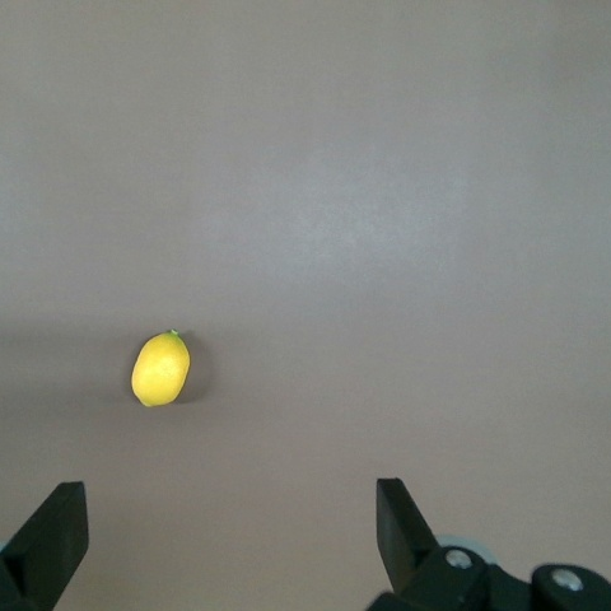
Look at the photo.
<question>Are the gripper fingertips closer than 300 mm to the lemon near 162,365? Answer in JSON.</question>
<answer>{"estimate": false}</answer>
